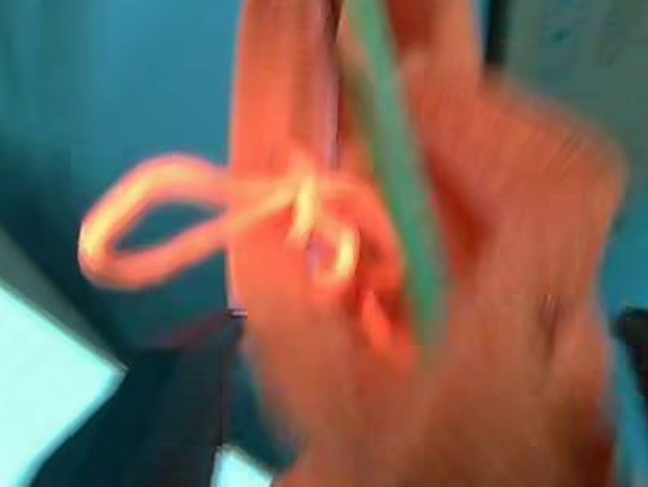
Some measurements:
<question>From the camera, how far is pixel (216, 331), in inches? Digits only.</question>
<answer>3.7</answer>
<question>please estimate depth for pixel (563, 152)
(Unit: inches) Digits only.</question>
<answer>3.9</answer>
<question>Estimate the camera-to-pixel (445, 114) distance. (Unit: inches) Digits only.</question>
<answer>4.3</answer>
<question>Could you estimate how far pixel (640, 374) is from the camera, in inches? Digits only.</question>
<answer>3.3</answer>
